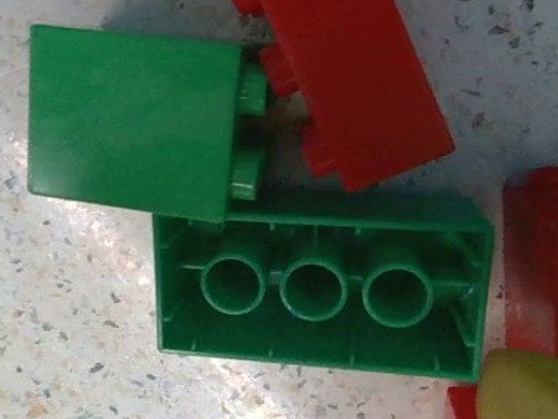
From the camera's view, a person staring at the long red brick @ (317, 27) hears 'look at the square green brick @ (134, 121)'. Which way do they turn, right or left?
left
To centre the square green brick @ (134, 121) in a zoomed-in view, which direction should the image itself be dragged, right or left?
right
